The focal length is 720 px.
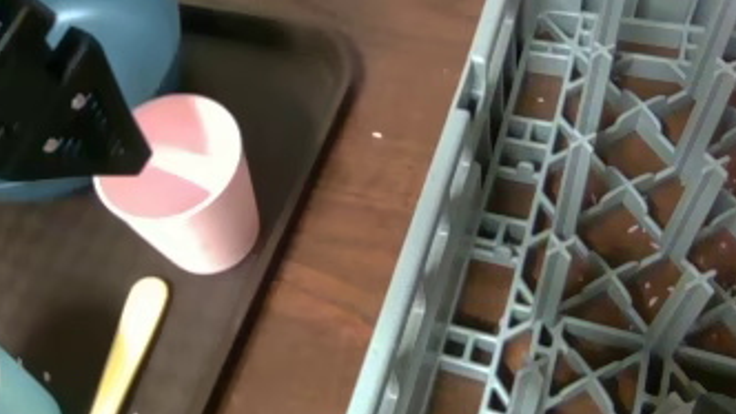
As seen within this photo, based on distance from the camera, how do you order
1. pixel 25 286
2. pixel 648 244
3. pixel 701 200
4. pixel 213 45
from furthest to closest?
pixel 213 45, pixel 25 286, pixel 648 244, pixel 701 200

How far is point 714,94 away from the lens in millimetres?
355

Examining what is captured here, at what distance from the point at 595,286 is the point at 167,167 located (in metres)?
0.231

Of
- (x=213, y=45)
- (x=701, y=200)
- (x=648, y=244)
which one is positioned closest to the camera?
(x=701, y=200)

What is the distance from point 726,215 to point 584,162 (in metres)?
0.093

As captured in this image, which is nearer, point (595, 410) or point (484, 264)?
point (595, 410)

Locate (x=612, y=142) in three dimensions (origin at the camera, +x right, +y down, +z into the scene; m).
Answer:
(0.138, -0.037, 0.418)

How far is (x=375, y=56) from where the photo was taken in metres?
0.482

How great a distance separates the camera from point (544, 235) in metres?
0.386

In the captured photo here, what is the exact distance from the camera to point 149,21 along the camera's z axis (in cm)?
48.6

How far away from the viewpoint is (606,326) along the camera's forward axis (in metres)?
0.354

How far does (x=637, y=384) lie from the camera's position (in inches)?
13.56

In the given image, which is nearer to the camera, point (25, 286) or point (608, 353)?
point (608, 353)

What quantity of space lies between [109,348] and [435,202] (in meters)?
0.208

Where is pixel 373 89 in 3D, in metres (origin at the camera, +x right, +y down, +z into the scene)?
(0.003, -0.077, 0.469)

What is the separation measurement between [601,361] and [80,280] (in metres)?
0.291

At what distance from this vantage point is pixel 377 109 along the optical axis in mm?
460

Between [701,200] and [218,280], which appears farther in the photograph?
[218,280]

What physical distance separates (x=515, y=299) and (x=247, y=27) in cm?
27.3

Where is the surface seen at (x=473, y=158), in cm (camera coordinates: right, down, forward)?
(5.1, -2.4, 36.1)

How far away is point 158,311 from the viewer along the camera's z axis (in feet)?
1.296

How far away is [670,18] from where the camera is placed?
1.457 feet

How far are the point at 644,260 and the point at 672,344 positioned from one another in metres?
0.047
